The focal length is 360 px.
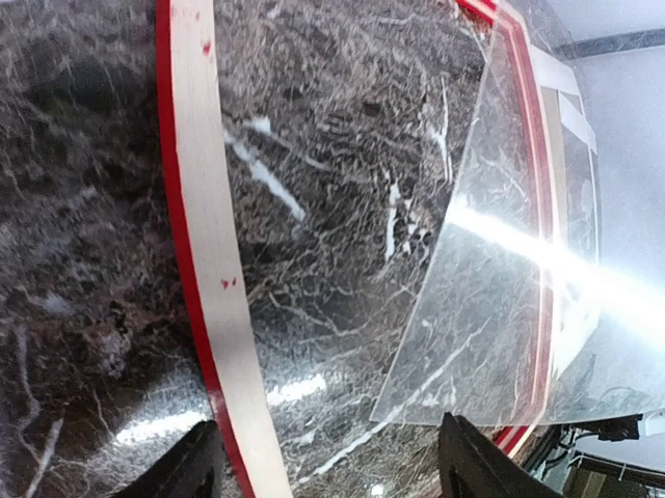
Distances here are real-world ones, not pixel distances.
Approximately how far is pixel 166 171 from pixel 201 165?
0.015 metres

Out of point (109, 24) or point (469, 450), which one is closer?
point (469, 450)

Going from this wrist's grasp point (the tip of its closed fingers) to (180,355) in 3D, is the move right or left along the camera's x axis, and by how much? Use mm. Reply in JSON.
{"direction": "left", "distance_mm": 53}

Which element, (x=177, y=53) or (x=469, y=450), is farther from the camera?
(x=177, y=53)

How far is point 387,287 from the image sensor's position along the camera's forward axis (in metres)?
0.178

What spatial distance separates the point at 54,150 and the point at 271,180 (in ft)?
0.267

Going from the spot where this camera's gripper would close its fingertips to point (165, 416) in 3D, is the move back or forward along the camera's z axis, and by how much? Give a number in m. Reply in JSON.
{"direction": "forward", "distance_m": 0.020}

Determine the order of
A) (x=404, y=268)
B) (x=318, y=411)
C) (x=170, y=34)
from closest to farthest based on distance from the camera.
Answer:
(x=170, y=34)
(x=318, y=411)
(x=404, y=268)

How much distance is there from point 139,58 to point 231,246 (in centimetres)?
7.6

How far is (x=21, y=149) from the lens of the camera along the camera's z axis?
0.263 ft

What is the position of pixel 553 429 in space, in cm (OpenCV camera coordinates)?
(37.4, 29.1, 44.7)

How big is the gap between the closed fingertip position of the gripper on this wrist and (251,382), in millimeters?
35

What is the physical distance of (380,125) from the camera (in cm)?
17.2

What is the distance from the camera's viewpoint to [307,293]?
0.149 m

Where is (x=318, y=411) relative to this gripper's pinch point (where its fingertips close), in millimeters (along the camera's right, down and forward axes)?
(-5, 21, 62)

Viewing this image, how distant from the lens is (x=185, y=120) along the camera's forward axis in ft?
0.318

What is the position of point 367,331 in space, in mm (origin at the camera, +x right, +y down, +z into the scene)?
(21, 40, 171)

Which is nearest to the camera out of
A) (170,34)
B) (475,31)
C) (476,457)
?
(476,457)

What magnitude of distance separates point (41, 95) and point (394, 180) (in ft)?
0.525

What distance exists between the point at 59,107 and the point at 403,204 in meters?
0.161

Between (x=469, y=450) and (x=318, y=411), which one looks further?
(x=318, y=411)

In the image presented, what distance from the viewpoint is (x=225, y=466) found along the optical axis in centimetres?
12.6

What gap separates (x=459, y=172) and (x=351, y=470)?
192 millimetres

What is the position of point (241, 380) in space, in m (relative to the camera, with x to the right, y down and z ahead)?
(-0.027, 0.043, 0.111)

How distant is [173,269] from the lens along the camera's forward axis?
11.4 centimetres

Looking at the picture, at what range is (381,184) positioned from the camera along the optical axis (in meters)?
0.173

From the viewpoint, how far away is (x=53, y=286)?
9.0cm
